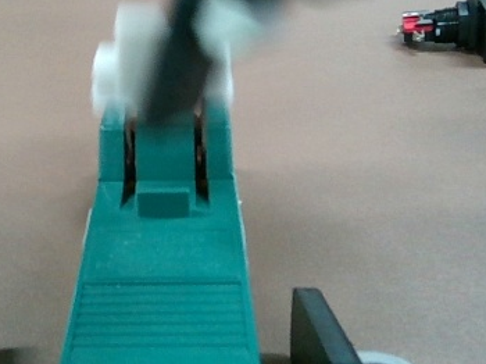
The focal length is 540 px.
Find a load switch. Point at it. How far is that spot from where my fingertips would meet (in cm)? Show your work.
Where the fingertips would meet: pixel (133, 317), depth ≈ 16.4 cm
Load switch: pixel (164, 298), depth ≈ 12.6 cm
Ahead = object depth − fingertip depth = 12.6 − 16.4 = -3.8 cm
Right of the fingertips ≈ 1.0 cm
Down from the fingertips ≈ -1.9 cm
Distance = √(ahead² + right² + down²) = √((-3.8)² + 1.0² + (-1.9)²) = 4.4 cm
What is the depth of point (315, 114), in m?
0.27
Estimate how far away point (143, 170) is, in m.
0.17
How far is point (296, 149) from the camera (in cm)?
24.1
